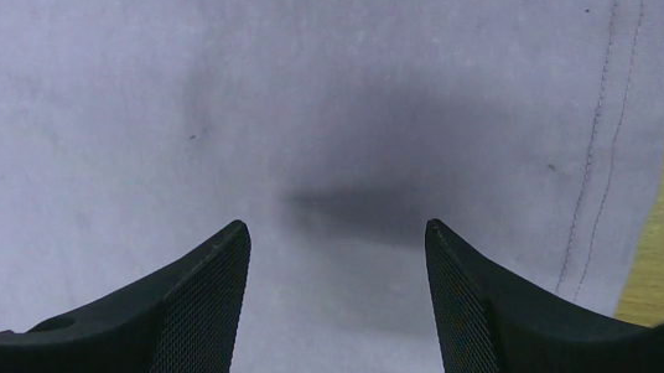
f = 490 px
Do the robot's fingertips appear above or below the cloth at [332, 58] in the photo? below
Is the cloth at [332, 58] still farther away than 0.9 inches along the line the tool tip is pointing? yes
